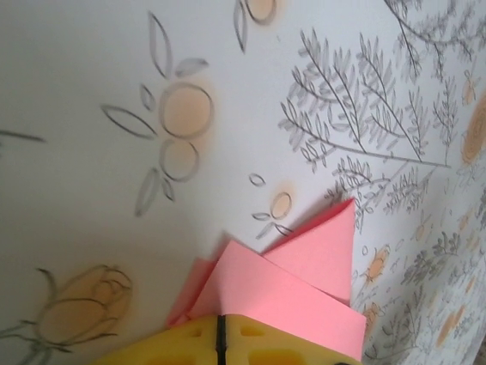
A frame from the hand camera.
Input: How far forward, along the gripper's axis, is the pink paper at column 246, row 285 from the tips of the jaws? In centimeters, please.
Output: Approximately 0.8cm.
